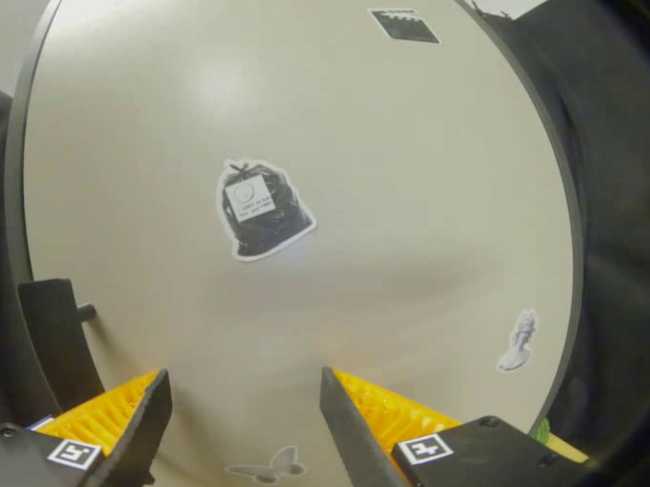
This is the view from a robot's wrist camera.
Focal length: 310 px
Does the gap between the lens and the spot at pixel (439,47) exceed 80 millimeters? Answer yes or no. yes
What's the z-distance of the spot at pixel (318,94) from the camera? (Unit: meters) roughly 0.151 meters
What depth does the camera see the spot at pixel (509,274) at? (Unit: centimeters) roughly 16.0 centimeters
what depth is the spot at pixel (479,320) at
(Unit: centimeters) roughly 15.5 centimeters
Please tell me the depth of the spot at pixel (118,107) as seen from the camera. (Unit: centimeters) roughly 13.7 centimeters
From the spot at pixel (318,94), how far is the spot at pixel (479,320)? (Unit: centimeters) roughly 16.3 centimeters
